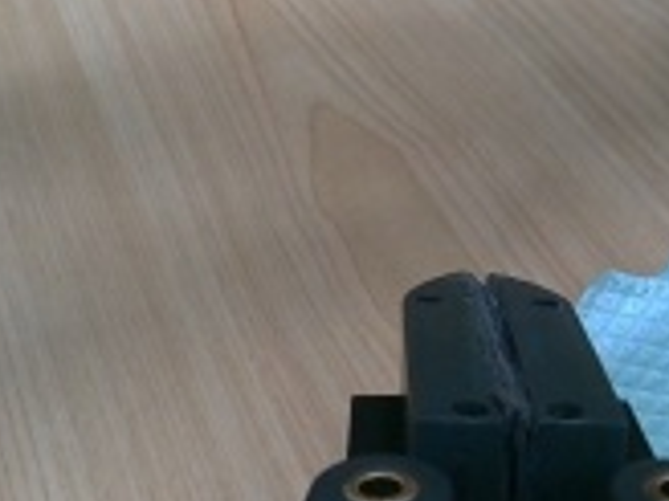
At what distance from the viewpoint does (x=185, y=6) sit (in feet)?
0.802

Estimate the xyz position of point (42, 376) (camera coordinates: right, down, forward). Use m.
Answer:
(-0.054, 0.024, 0.168)

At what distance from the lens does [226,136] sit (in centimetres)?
20.9

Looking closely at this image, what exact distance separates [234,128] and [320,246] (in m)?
0.043

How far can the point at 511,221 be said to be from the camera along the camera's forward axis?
0.186 metres

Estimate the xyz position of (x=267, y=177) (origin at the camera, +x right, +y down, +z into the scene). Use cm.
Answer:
(-1.4, -1.6, 20.0)

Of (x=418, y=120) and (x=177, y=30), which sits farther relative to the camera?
(x=177, y=30)

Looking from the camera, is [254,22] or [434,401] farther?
[254,22]

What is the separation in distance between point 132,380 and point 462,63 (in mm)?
114

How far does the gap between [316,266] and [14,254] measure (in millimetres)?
63

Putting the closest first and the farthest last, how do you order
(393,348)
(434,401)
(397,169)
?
(434,401) < (393,348) < (397,169)

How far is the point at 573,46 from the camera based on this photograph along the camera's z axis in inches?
8.84

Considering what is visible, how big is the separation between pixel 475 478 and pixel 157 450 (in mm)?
91

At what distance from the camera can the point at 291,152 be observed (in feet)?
0.671

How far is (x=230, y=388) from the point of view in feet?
0.536

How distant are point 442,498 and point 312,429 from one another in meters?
0.089

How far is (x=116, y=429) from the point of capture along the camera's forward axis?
0.522 ft

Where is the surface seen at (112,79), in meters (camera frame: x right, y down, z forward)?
(-0.054, -0.042, 0.226)

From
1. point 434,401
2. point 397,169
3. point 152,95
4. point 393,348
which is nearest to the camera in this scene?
point 434,401

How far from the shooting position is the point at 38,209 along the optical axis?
198 mm

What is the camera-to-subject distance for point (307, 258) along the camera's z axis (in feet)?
0.601

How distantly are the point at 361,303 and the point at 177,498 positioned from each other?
0.051 meters
